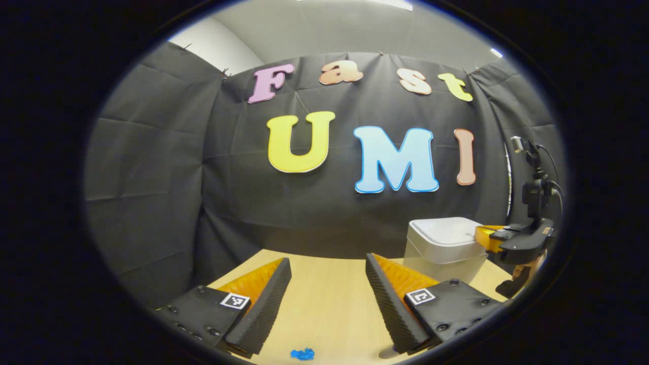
**For this photo, is point column 318, row 270 or point column 296, row 115 closer to the camera?**
point column 318, row 270

**Based on this photo, what's the distance between point column 296, row 115 and point column 457, row 151? (in m)**
0.874

**I want to know how far point column 450, row 158 is from the camera. (in m)**
0.622

**Point column 335, row 136 is less than 0.45 m from camera, true? True or false?**
False

**Give the depth of point column 400, row 254 relative to the camera. (in m)**
0.658

